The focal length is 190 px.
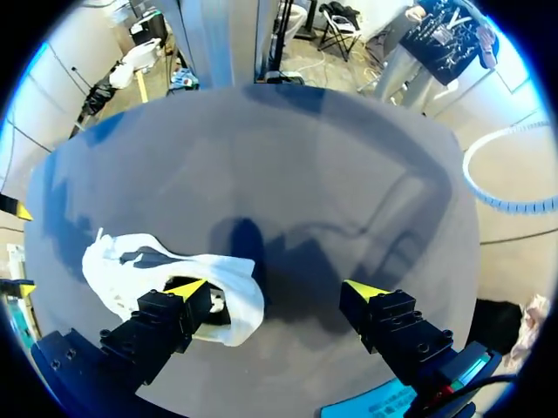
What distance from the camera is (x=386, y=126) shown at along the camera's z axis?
30.9cm

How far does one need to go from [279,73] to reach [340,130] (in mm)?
822

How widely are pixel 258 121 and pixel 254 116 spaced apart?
14 mm

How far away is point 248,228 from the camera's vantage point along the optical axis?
0.245 metres

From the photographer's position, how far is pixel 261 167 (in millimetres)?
261

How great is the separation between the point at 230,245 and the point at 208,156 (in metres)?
0.136

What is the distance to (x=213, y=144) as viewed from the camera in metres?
0.259

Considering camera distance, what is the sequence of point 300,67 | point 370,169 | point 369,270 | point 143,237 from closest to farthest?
point 143,237, point 369,270, point 370,169, point 300,67

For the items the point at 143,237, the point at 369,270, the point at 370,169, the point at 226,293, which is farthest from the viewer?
the point at 370,169

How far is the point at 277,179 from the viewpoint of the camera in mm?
261

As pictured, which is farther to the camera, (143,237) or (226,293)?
(143,237)

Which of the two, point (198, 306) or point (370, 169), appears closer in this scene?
point (198, 306)

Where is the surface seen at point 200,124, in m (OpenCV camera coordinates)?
(-0.128, -0.149, 0.263)

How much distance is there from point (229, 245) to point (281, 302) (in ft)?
0.348

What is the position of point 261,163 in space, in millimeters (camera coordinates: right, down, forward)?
(-22, -73, 262)

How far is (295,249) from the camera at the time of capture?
247 mm

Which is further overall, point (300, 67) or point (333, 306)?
point (300, 67)

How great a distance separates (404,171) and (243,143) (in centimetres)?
30.4

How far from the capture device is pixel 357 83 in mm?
1345

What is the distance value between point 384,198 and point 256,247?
227 mm

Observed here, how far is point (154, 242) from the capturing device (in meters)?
0.218

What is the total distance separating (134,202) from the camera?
23.0 cm

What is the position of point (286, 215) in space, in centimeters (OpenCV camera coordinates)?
(1.3, 0.3, 25.4)
